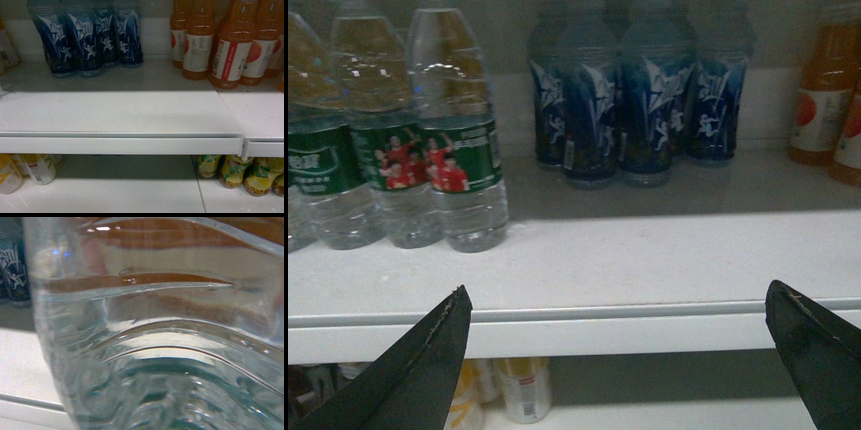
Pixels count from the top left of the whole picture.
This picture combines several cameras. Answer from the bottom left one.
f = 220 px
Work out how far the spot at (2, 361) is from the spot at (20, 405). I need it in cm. ~10.1cm.
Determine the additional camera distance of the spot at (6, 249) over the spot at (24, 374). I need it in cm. ~9.3cm.
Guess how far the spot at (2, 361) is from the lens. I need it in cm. ~35.7cm.
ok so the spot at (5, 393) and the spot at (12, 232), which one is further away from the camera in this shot The spot at (12, 232).
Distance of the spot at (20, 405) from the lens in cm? ~29.4cm.
